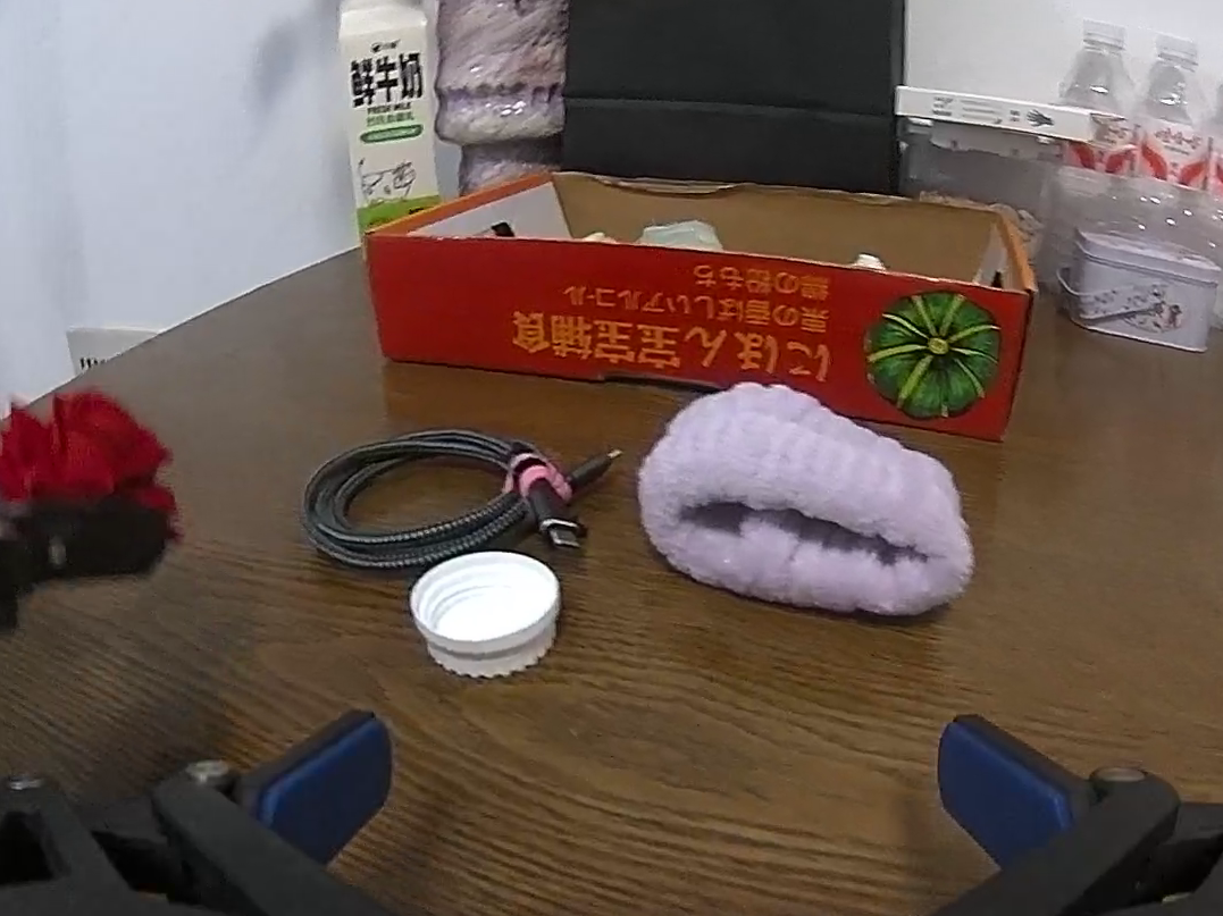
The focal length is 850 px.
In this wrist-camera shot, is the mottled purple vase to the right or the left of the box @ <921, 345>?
left
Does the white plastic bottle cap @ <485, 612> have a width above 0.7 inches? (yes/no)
yes
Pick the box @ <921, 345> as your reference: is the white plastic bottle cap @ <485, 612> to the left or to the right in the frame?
left
